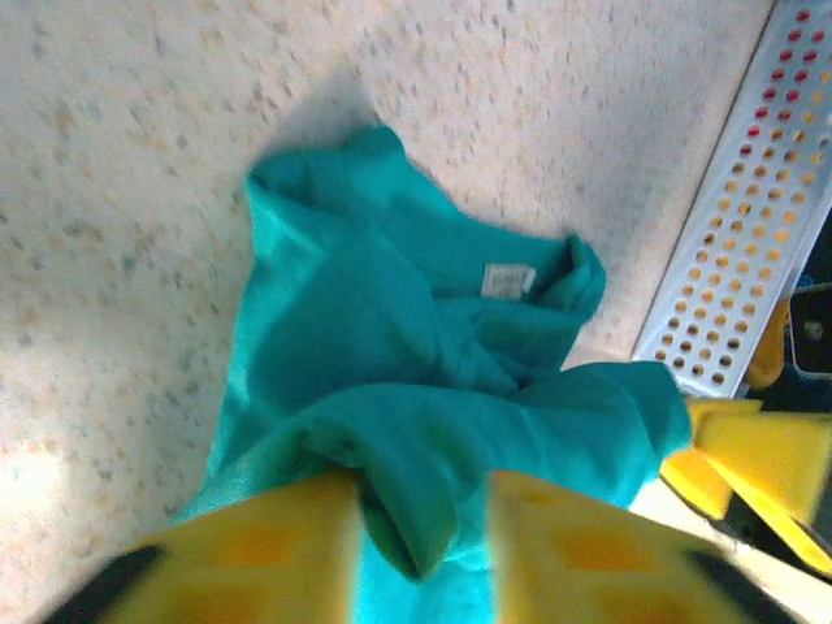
fingertip distance (the teal cloth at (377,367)): 1.8 inches
